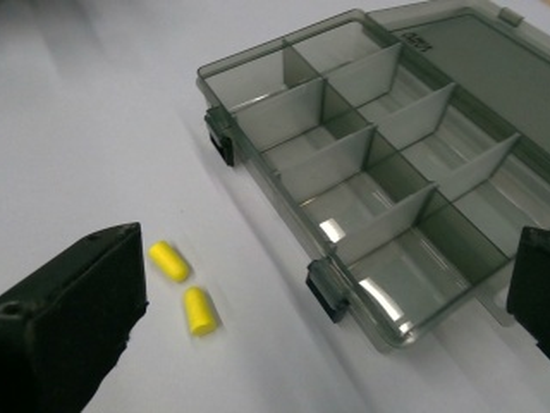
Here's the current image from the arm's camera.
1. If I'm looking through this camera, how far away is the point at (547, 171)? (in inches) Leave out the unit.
7.7
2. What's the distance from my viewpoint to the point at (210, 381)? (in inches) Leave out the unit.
7.1
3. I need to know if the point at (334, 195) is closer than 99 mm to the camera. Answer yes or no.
no
